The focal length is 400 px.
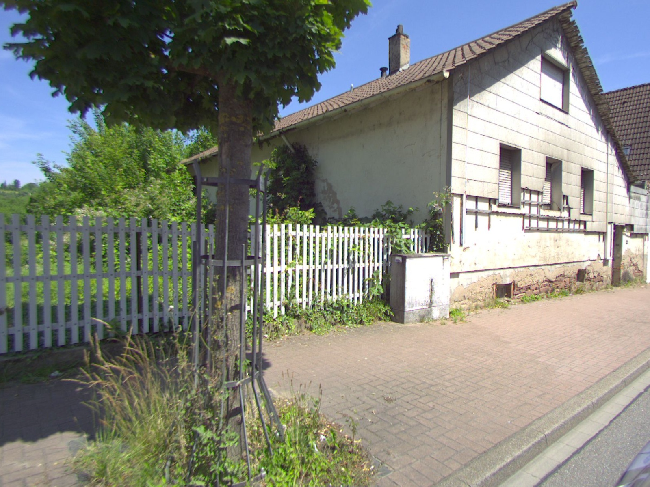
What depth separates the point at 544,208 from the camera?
30.4 ft

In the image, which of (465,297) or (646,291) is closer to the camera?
(465,297)

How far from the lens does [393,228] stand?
25.6 ft

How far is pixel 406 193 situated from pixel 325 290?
2.96 meters

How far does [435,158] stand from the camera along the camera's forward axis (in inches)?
282

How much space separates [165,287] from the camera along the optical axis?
23.5ft

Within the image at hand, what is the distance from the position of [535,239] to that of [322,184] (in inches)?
201

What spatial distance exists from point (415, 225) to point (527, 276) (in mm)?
3440

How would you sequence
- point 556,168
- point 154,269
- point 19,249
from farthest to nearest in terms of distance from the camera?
point 154,269 → point 556,168 → point 19,249

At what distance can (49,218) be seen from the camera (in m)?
3.71

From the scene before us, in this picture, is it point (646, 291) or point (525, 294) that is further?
point (646, 291)

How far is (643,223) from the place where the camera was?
1405 cm

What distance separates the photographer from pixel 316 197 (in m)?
10.1

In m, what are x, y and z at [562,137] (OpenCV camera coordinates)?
(5.78, -2.48, 9.58)

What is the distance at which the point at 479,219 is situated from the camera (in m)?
7.55

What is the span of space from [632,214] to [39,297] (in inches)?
628

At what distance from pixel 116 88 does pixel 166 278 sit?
685 cm

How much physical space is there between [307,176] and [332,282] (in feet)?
12.9

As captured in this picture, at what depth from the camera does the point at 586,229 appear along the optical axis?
10804 mm

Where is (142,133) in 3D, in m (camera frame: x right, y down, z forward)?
(-1.34, -0.78, 3.02)

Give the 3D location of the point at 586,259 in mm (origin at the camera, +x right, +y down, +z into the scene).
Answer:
(7244, 438, 10893)

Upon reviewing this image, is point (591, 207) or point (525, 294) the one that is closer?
point (525, 294)

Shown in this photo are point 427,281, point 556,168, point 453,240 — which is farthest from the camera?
point 556,168
